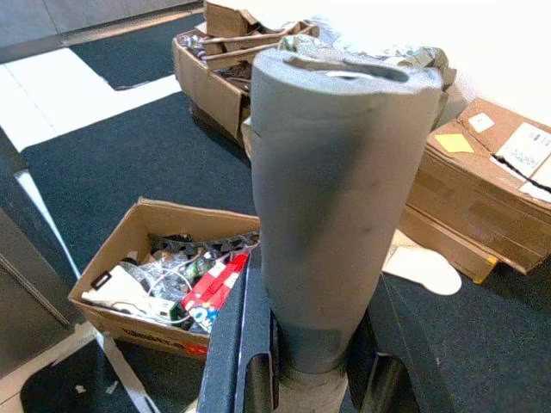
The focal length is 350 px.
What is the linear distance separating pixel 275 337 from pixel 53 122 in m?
1.823

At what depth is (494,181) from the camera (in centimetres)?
80.5

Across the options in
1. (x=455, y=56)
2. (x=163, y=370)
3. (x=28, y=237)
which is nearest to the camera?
(x=28, y=237)

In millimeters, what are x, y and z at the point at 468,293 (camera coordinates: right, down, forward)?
(510, 238, 920)

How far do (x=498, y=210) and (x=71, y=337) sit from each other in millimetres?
1075

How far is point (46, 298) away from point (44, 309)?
3.0 centimetres

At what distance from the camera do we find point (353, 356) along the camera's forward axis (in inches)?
3.00

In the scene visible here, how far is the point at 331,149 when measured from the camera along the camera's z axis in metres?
0.061

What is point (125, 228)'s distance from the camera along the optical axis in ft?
2.884

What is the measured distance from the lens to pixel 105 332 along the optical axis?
82.5 centimetres

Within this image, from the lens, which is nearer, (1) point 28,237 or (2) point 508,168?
(1) point 28,237

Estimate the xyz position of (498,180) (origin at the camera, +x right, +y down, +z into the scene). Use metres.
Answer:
(0.520, -0.055, 0.814)

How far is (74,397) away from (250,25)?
1140 millimetres

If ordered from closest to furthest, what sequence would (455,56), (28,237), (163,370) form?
(28,237)
(163,370)
(455,56)

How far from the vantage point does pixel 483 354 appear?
0.806 meters

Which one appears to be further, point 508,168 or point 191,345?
point 508,168

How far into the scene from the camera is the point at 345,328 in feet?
0.227

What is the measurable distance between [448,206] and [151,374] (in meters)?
0.834

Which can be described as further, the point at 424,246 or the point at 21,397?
the point at 424,246

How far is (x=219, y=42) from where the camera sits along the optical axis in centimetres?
116.3

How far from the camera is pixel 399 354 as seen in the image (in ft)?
0.214

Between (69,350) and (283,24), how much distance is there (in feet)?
3.592

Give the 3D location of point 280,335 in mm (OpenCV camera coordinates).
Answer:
(1, 27, 73)
